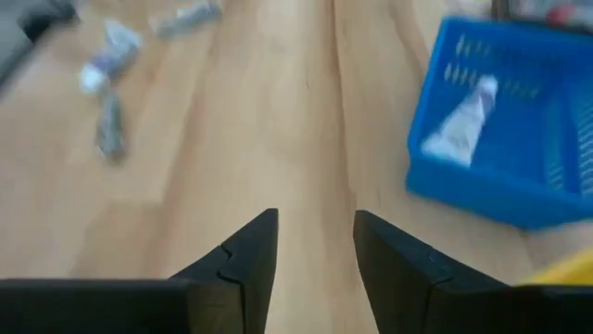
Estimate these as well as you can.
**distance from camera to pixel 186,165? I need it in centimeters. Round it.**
24 cm

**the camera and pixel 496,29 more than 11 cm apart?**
yes

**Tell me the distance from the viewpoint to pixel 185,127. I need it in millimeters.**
260 mm

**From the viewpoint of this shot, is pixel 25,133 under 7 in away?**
no

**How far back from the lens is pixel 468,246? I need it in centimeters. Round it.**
20 cm

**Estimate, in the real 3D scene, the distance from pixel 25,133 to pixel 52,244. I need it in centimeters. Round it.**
12 cm

